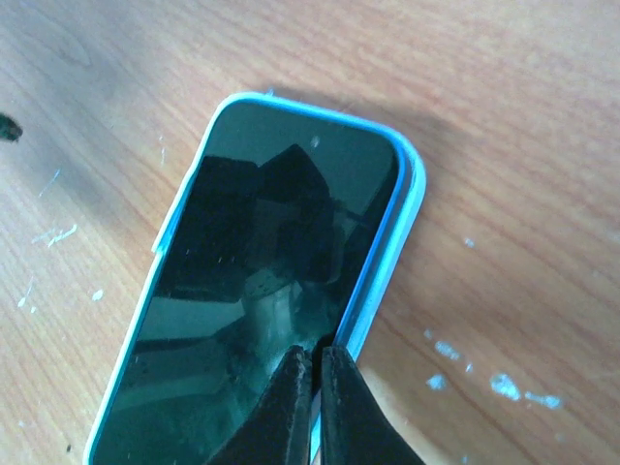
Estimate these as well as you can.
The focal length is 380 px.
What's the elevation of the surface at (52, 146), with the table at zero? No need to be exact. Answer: about 0.00 m
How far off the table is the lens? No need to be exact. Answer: about 0.10 m
